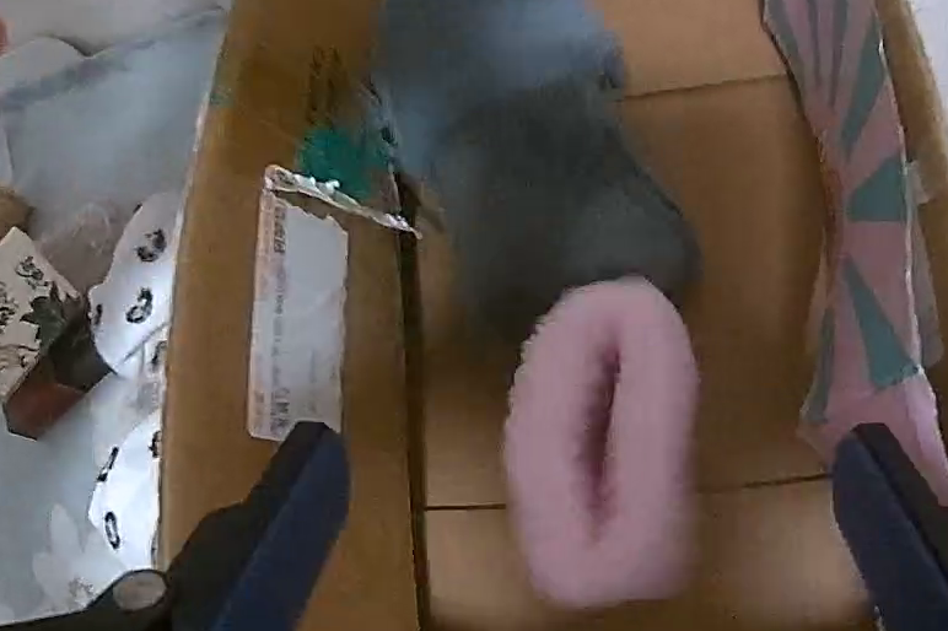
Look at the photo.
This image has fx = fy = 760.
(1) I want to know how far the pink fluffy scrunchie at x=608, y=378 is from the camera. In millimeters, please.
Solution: 173 millimeters
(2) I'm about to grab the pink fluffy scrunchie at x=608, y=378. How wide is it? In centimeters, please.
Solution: 4.4 centimeters
